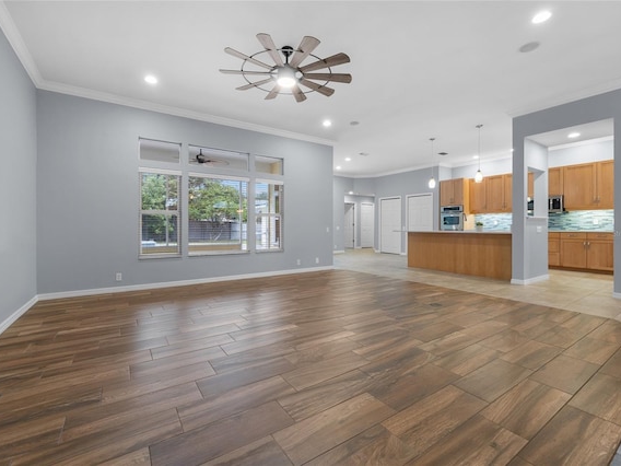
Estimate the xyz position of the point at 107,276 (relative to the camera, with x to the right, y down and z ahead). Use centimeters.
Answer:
(-326, 69, 460)

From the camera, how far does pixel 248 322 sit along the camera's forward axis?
10.6 feet

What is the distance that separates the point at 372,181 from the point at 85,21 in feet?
34.4

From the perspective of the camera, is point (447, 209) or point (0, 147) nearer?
point (0, 147)

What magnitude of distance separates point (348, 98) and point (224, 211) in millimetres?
3178

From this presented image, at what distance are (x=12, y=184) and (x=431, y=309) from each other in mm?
5197

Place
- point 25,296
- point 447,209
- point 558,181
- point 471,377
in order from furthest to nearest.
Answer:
point 447,209 → point 558,181 → point 25,296 → point 471,377

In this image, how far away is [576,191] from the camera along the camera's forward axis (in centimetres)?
701

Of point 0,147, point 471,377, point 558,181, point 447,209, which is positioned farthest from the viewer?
point 447,209

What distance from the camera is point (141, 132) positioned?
192 inches

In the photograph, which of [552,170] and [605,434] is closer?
[605,434]

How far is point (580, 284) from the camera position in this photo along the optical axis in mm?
5402

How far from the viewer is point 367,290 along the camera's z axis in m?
4.88

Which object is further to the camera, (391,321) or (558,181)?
(558,181)

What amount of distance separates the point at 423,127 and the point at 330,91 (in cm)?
344

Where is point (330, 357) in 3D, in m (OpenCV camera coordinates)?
(0.16, 1.00, 2.38)

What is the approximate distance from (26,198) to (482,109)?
7.23 m

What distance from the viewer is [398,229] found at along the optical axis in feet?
36.5

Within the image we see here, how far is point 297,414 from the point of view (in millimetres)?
1646

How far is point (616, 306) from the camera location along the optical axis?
3948 millimetres

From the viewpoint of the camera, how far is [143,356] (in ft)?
7.75

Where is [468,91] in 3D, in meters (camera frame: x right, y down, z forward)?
(2.44, -2.19, 4.64)

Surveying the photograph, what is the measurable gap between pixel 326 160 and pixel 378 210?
539 cm
